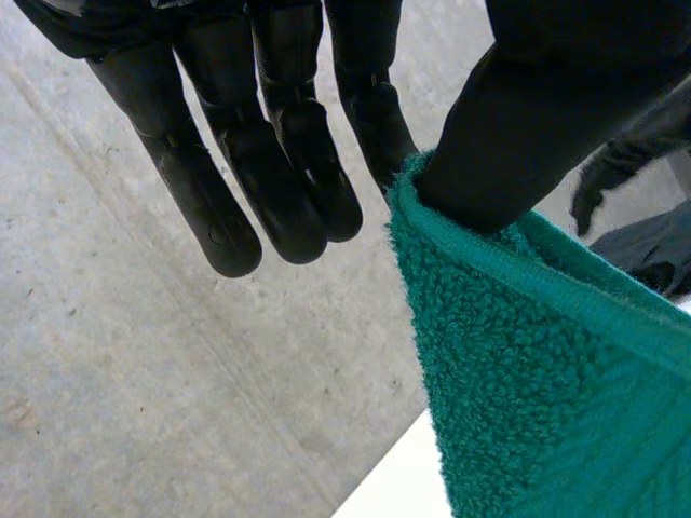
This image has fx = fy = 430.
camera-to-surface at (664, 241) distance:
58.4 cm.
depth reading for the surface at (278, 330):
72.3 cm.
estimated depth of the surface at (375, 409):
75.6 cm.
the surface at (212, 431) camera depth:
63.8 cm.
estimated depth of the surface at (379, 364):
78.5 cm.
farther target (the surface at (278, 405), the surface at (663, 168)):
The surface at (663, 168).
distance from the surface at (278, 330) to the surface at (663, 168):
145.5 cm.
distance between the surface at (212, 431) and the surface at (375, 409):
28.0 cm.
